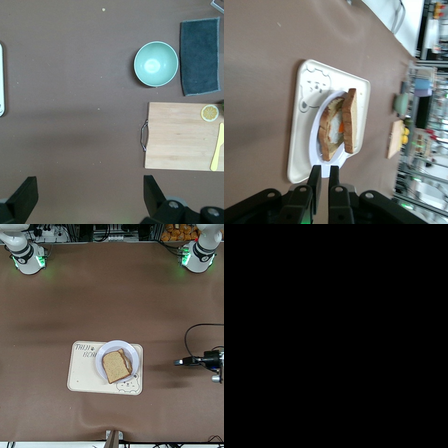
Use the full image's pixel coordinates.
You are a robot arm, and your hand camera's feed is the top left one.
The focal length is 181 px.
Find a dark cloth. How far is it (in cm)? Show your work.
Pixel: (199, 56)
Edges: (199, 19), (200, 94)
Span in the image = sqrt((200 - 199)^2 + (94 - 19)^2) = 75 px
True span: about 23.6 cm
Depth = focal length * true span / span in the image = 181 * 23.6 / 75 = 57.0 cm
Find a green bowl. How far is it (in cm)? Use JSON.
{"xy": [156, 63], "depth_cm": 57.8}
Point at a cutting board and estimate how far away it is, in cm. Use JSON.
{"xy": [181, 135], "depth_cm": 62.0}
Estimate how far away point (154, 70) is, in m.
0.582
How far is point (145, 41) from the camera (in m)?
0.581
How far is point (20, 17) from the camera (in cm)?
57.9
